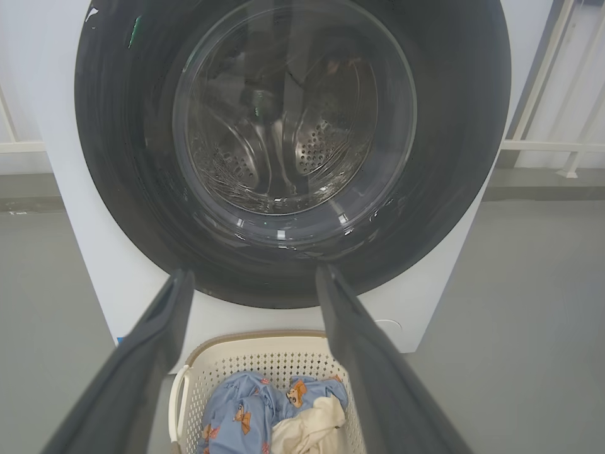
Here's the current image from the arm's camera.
So how far away from us is pixel [573, 256] in this picture, in m? Round it.
Roughly 1.11 m.
Of the two, pixel [38, 245] and pixel [257, 367], which one is farther back?
Pixel [38, 245].
Between pixel [585, 421] and pixel [563, 126], which is nearer the lens?
Pixel [585, 421].
What's the z-distance of pixel [308, 70] from the camera, in m? Round it.
Roughly 0.37 m.
Estimate depth: pixel [343, 314]. Answer in m. Round it.
Roughly 0.09 m.
What's the spatial distance between pixel [343, 314] and pixel [308, 70], in m? Round it.
Roughly 0.36 m.
